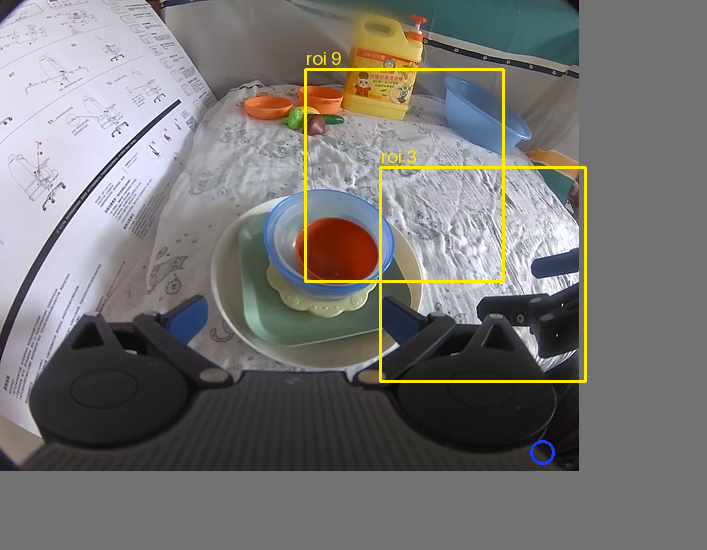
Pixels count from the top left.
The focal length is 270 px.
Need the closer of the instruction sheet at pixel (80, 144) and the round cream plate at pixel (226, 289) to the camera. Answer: The round cream plate
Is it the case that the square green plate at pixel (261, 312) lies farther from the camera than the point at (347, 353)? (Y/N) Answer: Y
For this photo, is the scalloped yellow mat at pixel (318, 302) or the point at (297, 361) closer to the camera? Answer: The point at (297, 361)
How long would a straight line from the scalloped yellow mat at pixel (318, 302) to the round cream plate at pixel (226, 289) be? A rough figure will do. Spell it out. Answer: Eight centimetres
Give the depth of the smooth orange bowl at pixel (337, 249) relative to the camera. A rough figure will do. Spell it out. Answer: Twenty-two centimetres
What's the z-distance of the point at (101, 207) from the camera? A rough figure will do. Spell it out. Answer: Twenty-six centimetres
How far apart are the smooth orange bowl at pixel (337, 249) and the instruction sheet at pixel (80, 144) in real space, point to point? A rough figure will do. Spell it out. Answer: Thirty-three centimetres
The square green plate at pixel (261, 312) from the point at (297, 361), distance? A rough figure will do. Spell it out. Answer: Five centimetres
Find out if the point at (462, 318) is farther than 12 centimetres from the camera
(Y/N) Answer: Y
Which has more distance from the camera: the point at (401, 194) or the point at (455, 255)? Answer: The point at (401, 194)
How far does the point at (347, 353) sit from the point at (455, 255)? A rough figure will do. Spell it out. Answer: Nineteen centimetres
